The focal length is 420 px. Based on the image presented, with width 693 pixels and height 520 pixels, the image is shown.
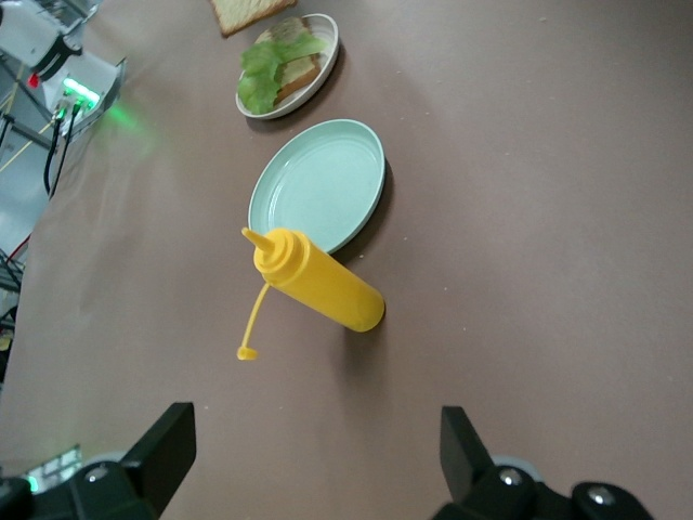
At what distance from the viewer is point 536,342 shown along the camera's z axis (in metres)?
0.34

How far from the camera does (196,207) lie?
66.8cm

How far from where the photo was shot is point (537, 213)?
0.38 meters

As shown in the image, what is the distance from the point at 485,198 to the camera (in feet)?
1.35

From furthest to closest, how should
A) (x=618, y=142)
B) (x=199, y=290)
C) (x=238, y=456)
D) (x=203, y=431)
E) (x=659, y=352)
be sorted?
(x=199, y=290)
(x=203, y=431)
(x=238, y=456)
(x=618, y=142)
(x=659, y=352)

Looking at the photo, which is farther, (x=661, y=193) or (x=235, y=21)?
(x=235, y=21)

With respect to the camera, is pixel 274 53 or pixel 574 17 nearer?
pixel 574 17

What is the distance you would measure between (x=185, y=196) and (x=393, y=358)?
482mm

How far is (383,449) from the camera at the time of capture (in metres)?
0.36

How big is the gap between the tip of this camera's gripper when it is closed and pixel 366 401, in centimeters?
23.8

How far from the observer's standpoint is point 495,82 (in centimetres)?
46.1

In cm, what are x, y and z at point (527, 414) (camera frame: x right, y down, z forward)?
(13.7, 11.7, 32.0)

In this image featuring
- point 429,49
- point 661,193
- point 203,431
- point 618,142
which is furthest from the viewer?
point 429,49

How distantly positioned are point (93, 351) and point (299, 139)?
1.532 feet

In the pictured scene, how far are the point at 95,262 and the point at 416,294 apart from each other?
2.118ft

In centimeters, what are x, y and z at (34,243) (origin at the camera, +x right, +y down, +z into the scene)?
(-72.8, -4.3, 95.8)

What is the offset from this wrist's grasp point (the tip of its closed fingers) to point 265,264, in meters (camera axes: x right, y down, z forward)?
(-0.051, -0.058, 0.146)

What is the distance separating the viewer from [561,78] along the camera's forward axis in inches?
16.52

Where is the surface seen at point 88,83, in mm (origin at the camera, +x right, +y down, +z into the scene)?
(-657, -448, 1044)

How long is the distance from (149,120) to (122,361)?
538mm

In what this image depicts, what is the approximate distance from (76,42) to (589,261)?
1246mm

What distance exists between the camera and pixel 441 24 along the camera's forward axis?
1.784ft

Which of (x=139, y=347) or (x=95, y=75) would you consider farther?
(x=95, y=75)

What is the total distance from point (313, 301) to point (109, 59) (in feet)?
4.11

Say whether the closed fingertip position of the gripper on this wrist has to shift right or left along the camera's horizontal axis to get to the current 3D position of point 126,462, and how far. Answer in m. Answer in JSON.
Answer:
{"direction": "left", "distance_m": 0.051}

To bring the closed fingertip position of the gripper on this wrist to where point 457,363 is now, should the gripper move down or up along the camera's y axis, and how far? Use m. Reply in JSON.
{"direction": "down", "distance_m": 0.028}

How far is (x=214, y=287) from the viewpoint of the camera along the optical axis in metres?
0.57
